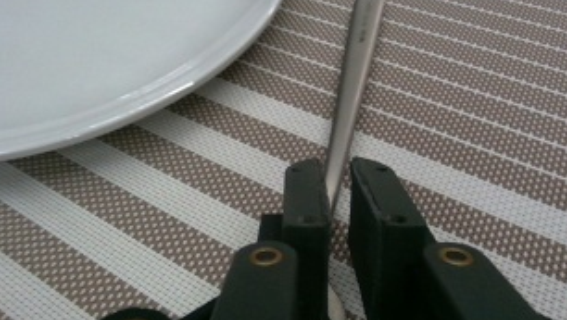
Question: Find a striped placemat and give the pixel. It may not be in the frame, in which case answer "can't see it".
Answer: (501, 67)

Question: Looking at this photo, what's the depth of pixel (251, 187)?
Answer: Roughly 127mm.

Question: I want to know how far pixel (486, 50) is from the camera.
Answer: Roughly 157mm.

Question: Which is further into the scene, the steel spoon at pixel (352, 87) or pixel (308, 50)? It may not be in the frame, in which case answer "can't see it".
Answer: Pixel (308, 50).

